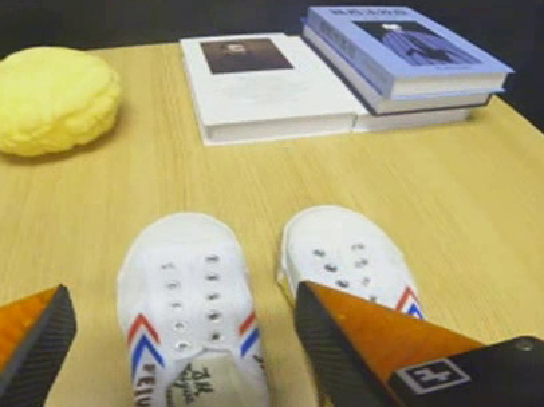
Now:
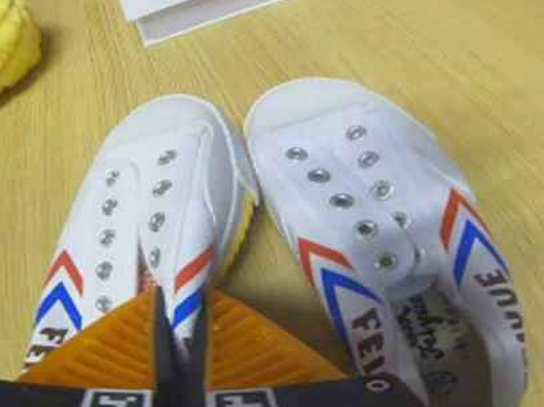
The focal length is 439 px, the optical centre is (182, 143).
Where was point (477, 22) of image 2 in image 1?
[460, 187]
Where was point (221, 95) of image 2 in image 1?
[261, 202]
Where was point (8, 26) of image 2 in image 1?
[107, 98]
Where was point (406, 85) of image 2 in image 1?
[399, 225]
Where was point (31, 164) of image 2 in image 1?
[96, 216]
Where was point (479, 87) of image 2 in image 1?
[448, 236]
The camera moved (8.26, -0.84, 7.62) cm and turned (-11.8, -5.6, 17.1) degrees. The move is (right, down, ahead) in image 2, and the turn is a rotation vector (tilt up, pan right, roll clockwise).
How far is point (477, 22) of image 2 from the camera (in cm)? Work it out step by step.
Same point in image 1: (460, 187)
Lens distortion: too large to triangulate
Estimated depth ≈ 24.9 cm
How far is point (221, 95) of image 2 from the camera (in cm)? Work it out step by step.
Same point in image 1: (261, 202)
Lens distortion: too large to triangulate
Estimated depth ≈ 28.0 cm
